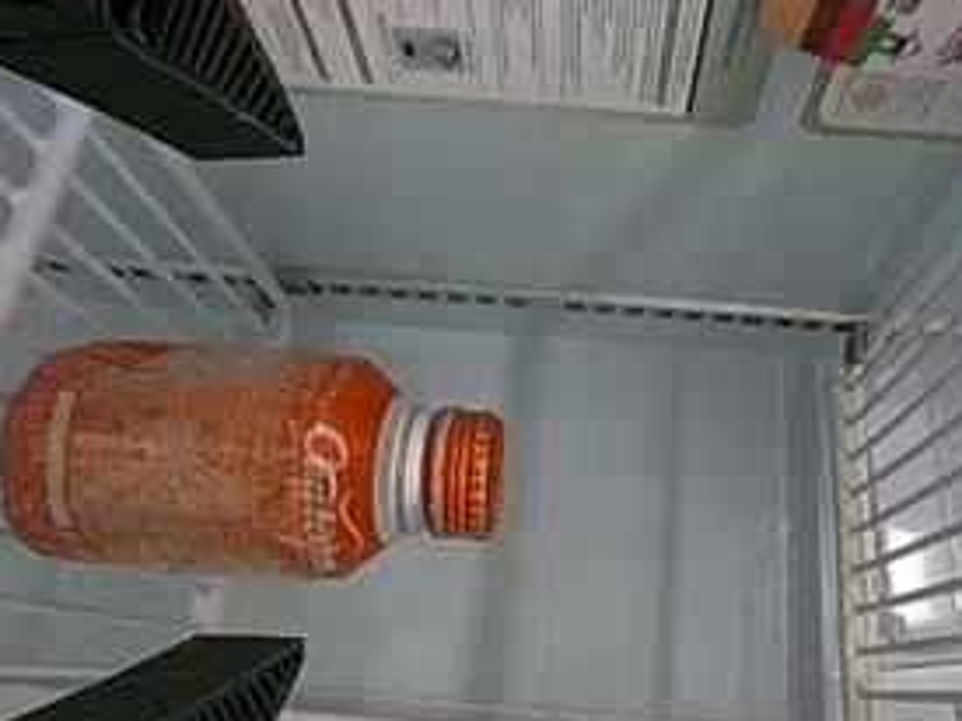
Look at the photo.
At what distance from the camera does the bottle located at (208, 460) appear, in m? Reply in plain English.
The depth of the bottle located at (208, 460) is 0.193 m.
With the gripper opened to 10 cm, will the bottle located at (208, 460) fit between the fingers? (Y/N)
Y
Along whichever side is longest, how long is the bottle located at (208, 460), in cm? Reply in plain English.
At full length, the bottle located at (208, 460) measures close to 13.0 cm.
